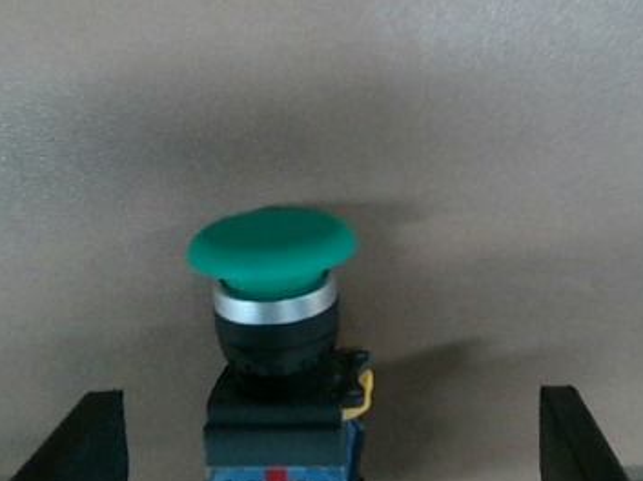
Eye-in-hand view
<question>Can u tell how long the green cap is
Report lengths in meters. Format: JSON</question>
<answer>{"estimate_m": 0.038}</answer>
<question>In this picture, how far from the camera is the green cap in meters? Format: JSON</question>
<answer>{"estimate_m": 0.161}</answer>
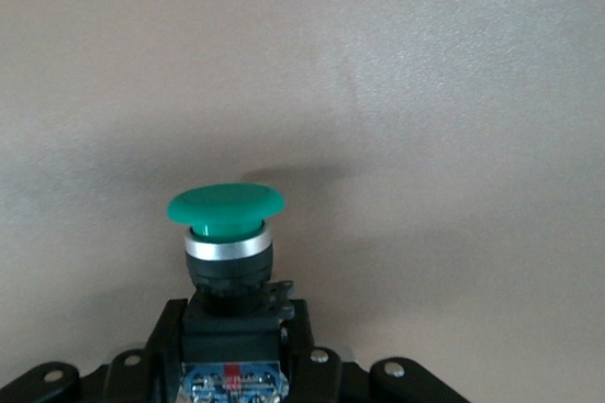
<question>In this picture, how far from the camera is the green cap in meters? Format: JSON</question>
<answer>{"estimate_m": 0.136}</answer>
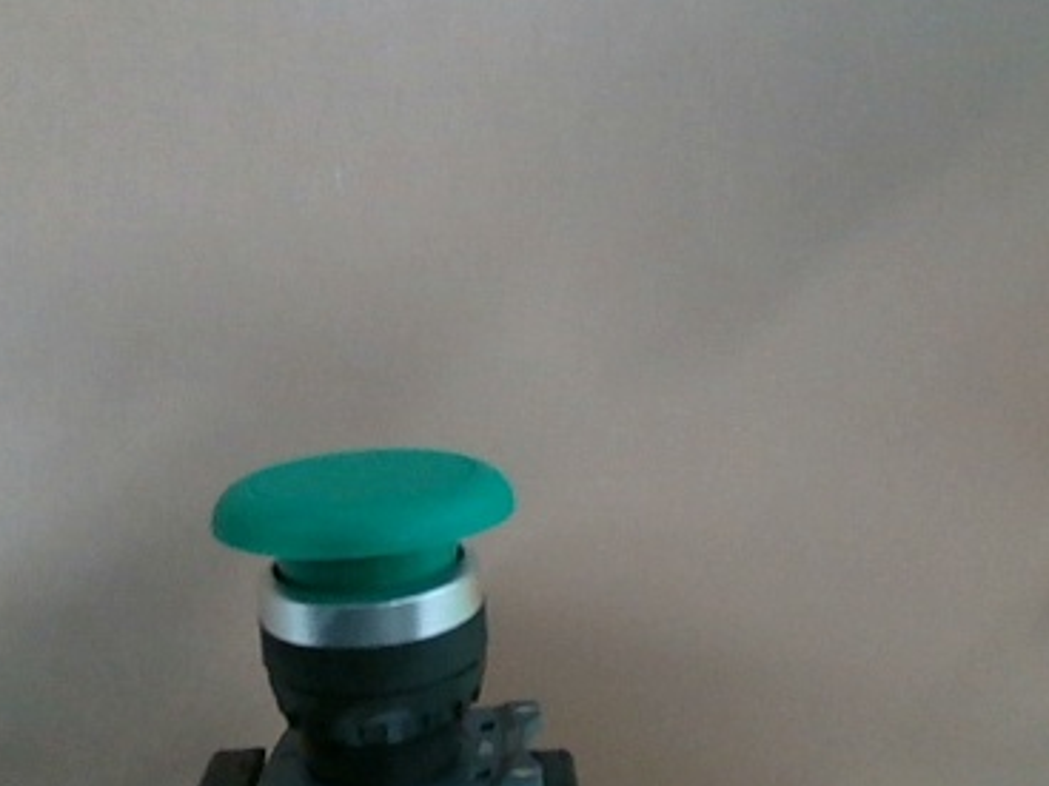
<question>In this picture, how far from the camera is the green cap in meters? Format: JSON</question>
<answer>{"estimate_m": 0.137}</answer>
